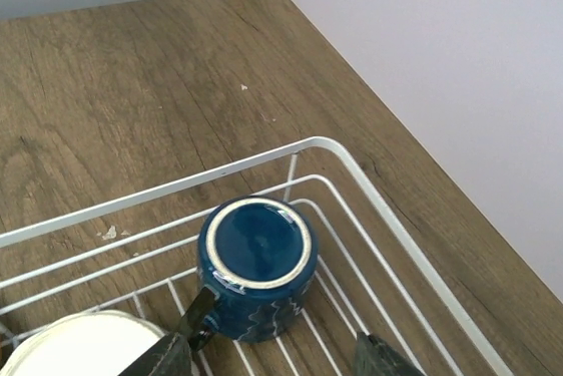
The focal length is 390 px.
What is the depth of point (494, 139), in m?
0.40
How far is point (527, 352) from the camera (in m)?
0.36
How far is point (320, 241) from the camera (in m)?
0.39
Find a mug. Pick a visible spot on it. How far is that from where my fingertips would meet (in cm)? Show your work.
Where the fingertips would meet: at (273, 357), depth ≈ 9.5 cm
Mug: at (255, 242), depth ≈ 26.6 cm
Forward = object depth − fingertip depth = 26.6 − 9.5 = 17.1 cm
Right of the fingertips ≈ -0.9 cm
Down from the fingertips ≈ -1.7 cm
Total distance = √(forward² + right² + down²) = √(17.1² + (-0.9)² + (-1.7)²) = 17.2 cm
